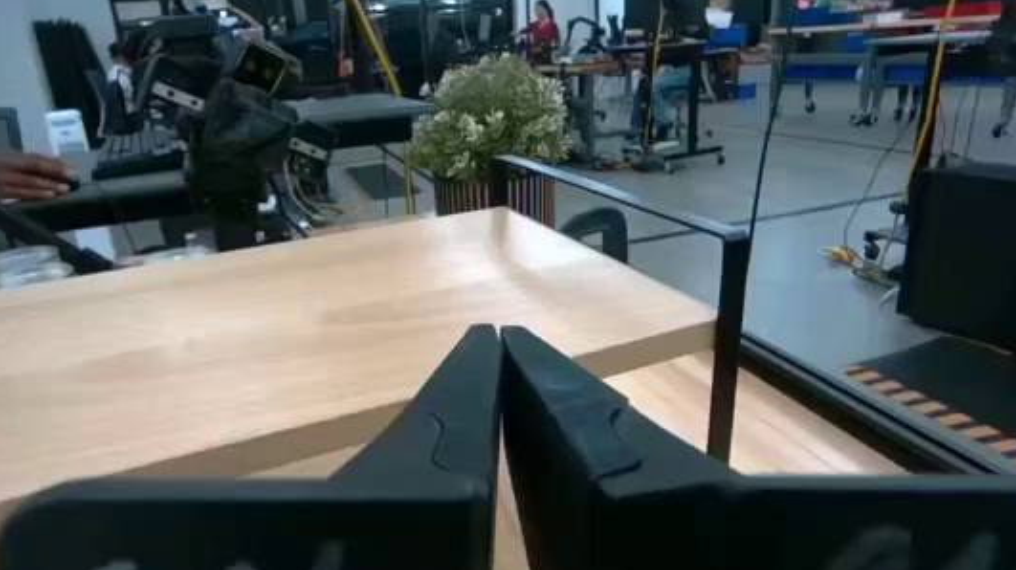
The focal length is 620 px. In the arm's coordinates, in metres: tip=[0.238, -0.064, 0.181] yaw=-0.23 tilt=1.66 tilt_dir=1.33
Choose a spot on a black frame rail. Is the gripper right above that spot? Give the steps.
Black frame rail: at (737, 238)
Spot straight below the gripper: below the picture
Error right in the picture ≈ 0.094 m
Error up in the picture ≈ 0.113 m
Picture right, in the arm's axes = (cos(yaw), sin(yaw)) = (cos(-0.23), sin(-0.23)) = (0.974, -0.228)
Picture up, in the arm's axes = (-sin(yaw), cos(yaw)) = (0.228, 0.974)
Move = error right · picture right + error up · picture up = 0.094 · (0.974, -0.228) + 0.113 · (0.228, 0.974) = (0.117, 0.089) m
Goal = tip + move = (0.238, -0.064) + (0.117, 0.089) = (0.355, 0.025) m
Length of the move = √(0.117² + 0.089²) = 0.147 m
Lined up (within 0.02 m)? 0.147 ≥ 0.02, so no
